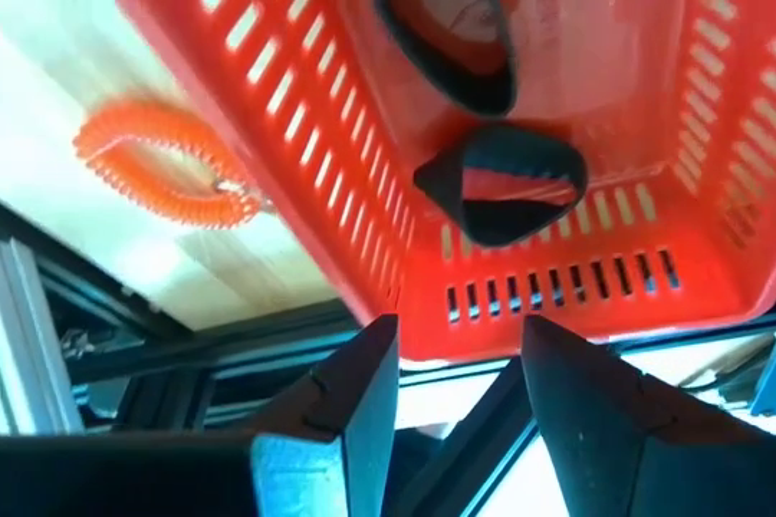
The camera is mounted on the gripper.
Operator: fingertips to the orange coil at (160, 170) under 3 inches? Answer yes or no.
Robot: No
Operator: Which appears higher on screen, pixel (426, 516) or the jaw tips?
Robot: The jaw tips are higher in the frame.
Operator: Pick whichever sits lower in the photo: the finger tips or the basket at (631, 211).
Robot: In the photo, the finger tips appear lower than the basket at (631, 211).
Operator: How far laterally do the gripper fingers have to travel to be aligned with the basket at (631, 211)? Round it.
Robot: I'd say 6 centimeters right.
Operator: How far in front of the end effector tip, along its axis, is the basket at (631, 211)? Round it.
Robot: It's 6 centimeters.
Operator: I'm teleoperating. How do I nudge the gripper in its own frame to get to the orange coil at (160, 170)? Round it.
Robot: The gripper should go 10 centimeters left, 3 centimeters up and 7 centimeters forward.
